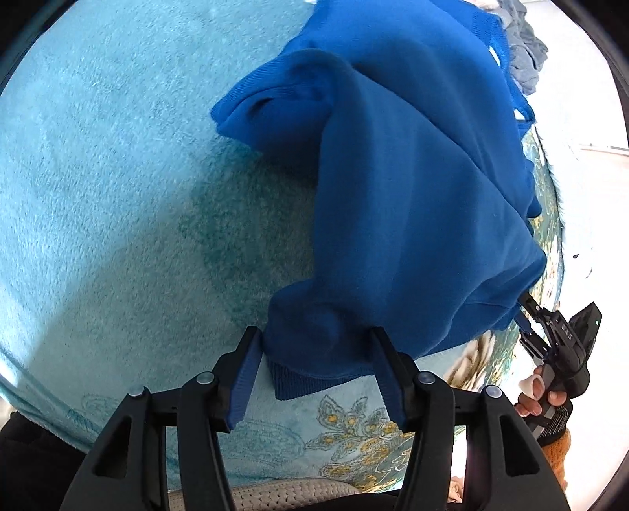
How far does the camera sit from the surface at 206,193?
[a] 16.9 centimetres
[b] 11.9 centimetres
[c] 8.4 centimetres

[b] 11.9 centimetres

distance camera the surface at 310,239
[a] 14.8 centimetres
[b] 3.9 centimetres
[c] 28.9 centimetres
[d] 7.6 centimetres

[a] 14.8 centimetres

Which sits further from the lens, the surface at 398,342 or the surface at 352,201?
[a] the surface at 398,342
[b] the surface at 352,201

[a] the surface at 398,342

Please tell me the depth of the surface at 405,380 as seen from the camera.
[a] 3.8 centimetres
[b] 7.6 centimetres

[b] 7.6 centimetres

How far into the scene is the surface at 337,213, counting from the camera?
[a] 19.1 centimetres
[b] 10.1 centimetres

[b] 10.1 centimetres

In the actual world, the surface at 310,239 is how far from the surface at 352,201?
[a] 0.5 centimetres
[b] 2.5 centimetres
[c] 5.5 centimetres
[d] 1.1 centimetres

[c] 5.5 centimetres

